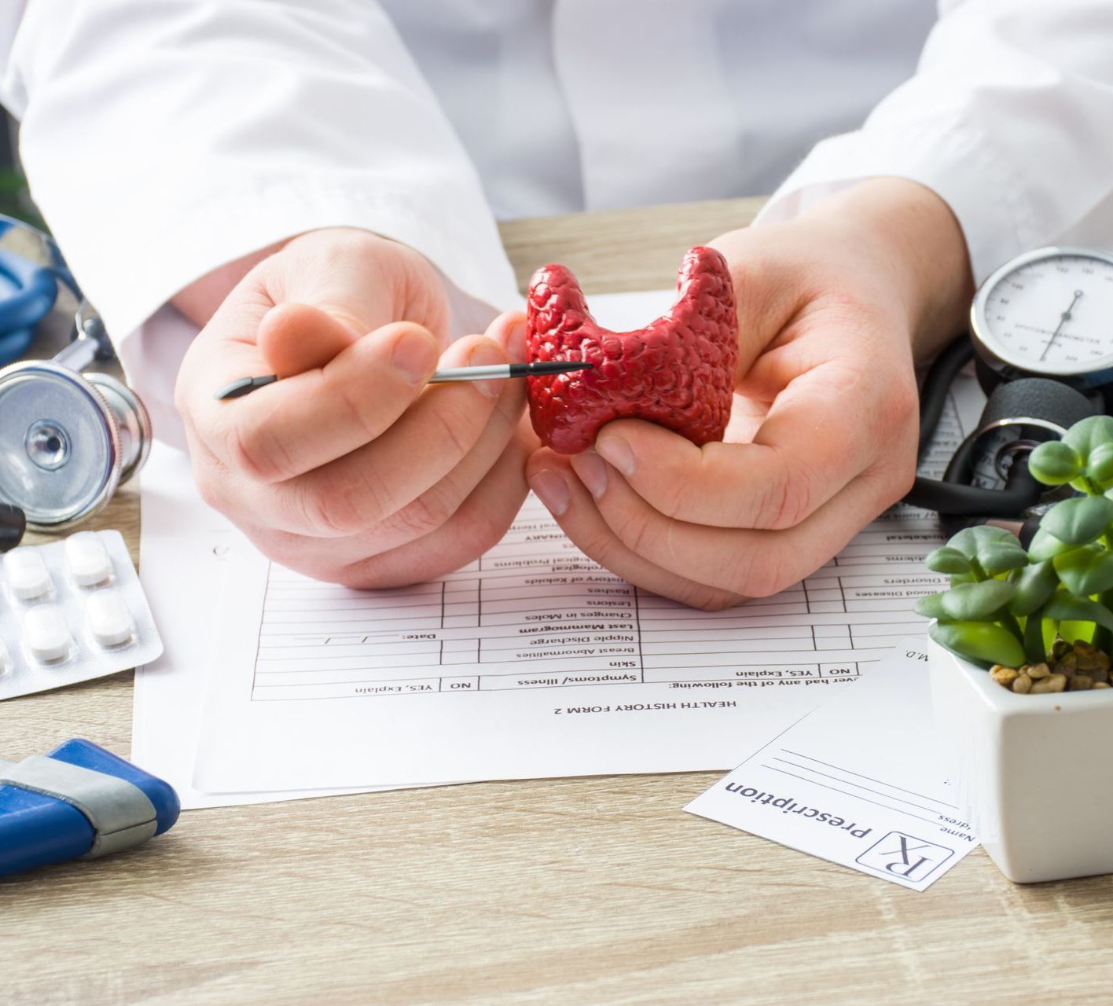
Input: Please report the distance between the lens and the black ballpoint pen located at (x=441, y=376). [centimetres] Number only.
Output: 57.5
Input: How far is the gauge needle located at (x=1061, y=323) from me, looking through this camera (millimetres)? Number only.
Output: 681
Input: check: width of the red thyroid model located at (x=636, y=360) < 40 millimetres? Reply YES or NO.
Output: NO
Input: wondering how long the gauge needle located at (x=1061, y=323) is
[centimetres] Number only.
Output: 2.8
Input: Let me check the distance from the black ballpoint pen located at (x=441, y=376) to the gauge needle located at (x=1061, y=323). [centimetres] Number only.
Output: 23.6
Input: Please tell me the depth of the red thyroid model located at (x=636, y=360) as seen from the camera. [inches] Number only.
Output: 22.4
